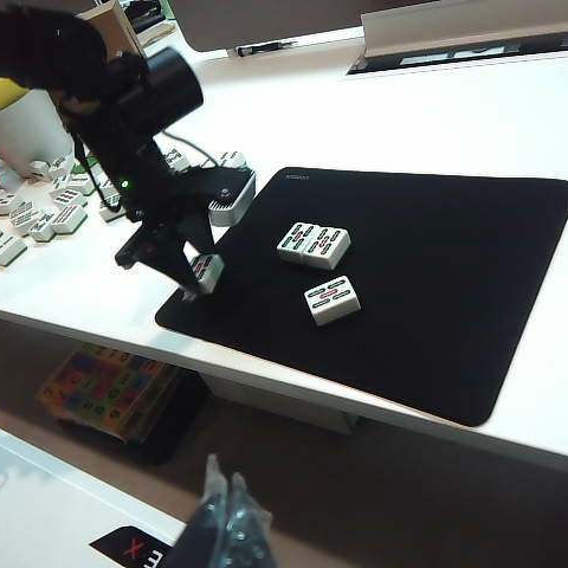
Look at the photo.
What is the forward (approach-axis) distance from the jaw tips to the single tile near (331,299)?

35.2 cm

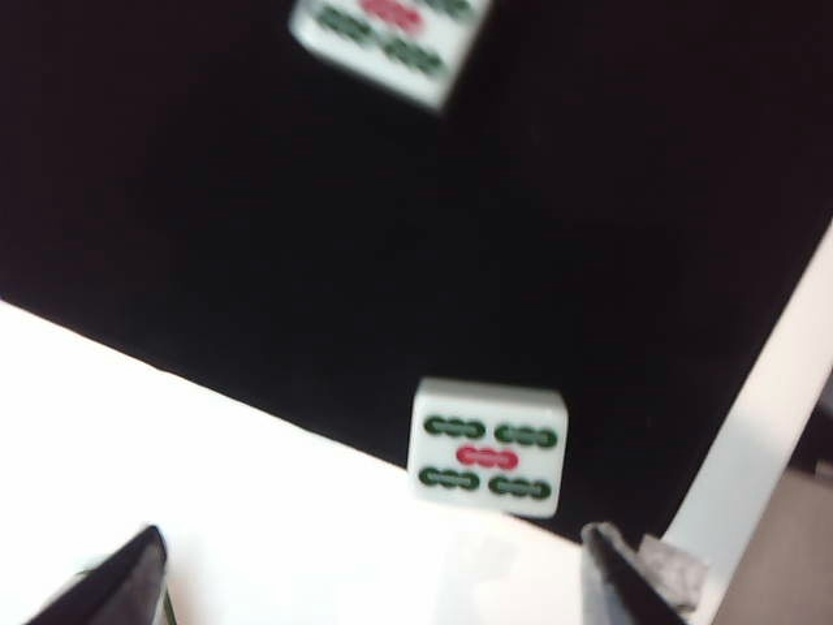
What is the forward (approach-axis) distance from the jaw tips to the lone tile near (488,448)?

6.6 cm

